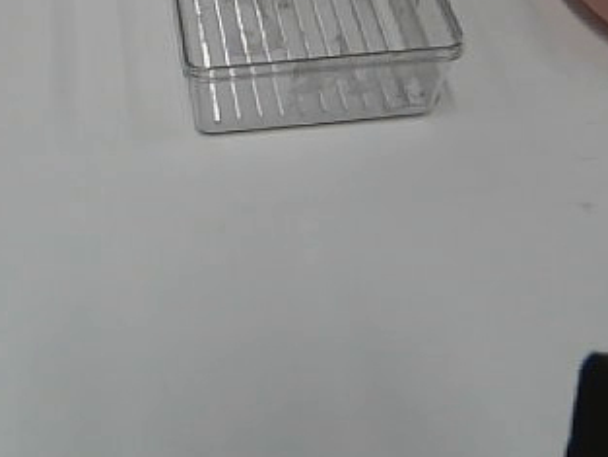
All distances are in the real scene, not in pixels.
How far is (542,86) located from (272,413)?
0.237 metres

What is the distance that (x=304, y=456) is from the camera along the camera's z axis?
1.237 feet

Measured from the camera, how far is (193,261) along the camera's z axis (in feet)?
1.404

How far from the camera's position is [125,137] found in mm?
470

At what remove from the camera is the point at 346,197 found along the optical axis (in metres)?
0.458

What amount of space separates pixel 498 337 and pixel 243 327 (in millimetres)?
106

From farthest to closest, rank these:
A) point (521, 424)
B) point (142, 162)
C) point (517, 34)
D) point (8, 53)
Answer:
point (517, 34) → point (8, 53) → point (142, 162) → point (521, 424)

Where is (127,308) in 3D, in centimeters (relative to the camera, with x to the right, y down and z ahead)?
(-7.6, 3.5, 41.0)

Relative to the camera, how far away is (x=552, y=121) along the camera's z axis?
49.9 cm

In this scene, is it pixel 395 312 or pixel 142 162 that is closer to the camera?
pixel 395 312

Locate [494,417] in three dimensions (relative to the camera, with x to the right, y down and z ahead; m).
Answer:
(0.074, 0.074, 0.395)

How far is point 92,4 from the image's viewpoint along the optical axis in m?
0.528

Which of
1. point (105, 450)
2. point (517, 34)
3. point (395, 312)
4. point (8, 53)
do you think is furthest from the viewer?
point (517, 34)

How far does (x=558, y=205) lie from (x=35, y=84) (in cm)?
26.6

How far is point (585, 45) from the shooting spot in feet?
1.758

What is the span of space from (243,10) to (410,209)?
0.160 metres

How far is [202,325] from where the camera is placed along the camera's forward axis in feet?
1.339

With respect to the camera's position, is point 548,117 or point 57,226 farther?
point 548,117

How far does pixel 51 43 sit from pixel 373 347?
243 mm

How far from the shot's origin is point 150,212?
443mm

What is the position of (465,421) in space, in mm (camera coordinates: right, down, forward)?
(62, 75, 393)

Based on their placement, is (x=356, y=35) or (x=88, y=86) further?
(x=356, y=35)

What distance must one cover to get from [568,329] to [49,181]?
0.241 metres
